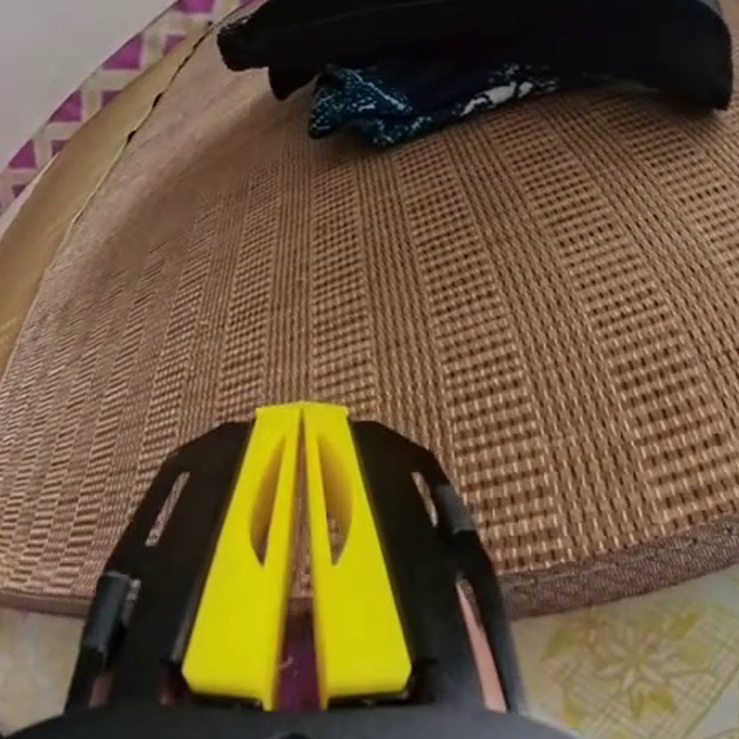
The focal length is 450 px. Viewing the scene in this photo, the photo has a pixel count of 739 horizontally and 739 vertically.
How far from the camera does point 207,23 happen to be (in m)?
1.444

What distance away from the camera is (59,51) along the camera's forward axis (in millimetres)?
1401

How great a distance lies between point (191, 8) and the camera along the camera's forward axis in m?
1.390

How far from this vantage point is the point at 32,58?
1.383m

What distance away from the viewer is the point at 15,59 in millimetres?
1360
